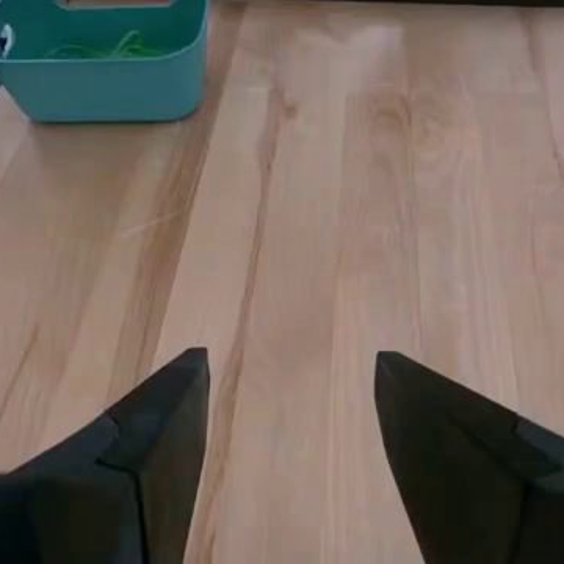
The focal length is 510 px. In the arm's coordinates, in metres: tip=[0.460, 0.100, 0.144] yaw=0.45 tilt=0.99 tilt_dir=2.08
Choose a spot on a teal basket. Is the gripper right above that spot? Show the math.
Teal basket: at (138, 88)
Where the gripper would land: (297, 513)
Offset right in the image ≈ -0.093 m
Offset up in the image ≈ 0.256 m
Image right, in the arm's axes = (cos(yaw), sin(yaw)) = (cos(0.45), sin(0.45)) = (0.900, 0.435)
Image up, in the arm's axes = (-sin(yaw), cos(yaw)) = (-0.435, 0.900)
Move = offset right × image right + offset up × image up = -0.093 × (0.900, 0.435) + 0.256 × (-0.435, 0.900) = (-0.195, 0.190) m
Target = tip + move = (0.460, 0.100) + (-0.195, 0.190) = (0.265, 0.290) m
Distance to move = √((-0.195)² + 0.190²) = 0.272 m
Lined up (within 0.02 m)? 0.272 ≥ 0.02, so no
